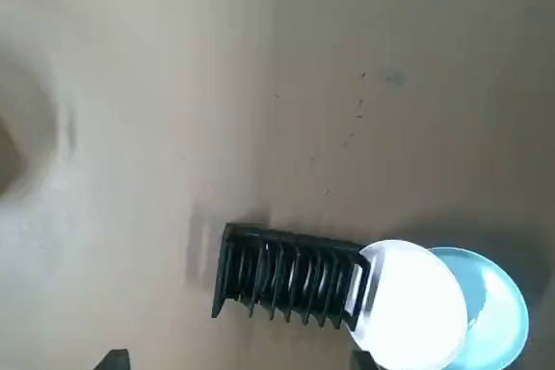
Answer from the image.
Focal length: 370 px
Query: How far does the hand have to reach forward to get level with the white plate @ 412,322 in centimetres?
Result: 35.4 cm
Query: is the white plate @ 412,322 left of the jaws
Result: no
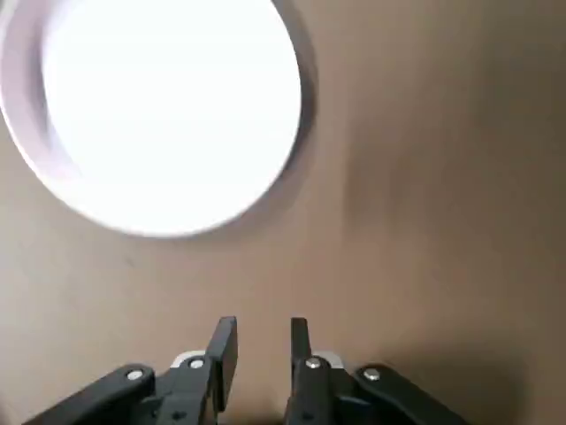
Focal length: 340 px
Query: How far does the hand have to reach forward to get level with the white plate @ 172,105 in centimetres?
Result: 9.8 cm
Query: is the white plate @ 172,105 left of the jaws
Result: yes
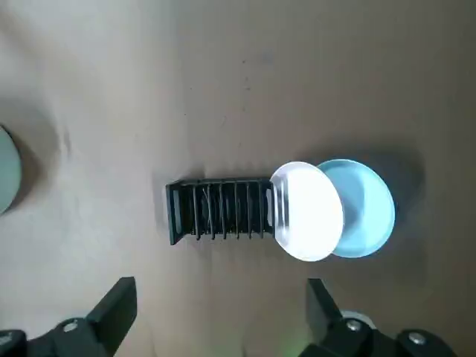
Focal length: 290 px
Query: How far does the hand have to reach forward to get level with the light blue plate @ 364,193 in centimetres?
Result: 37.4 cm
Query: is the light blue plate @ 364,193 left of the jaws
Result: no
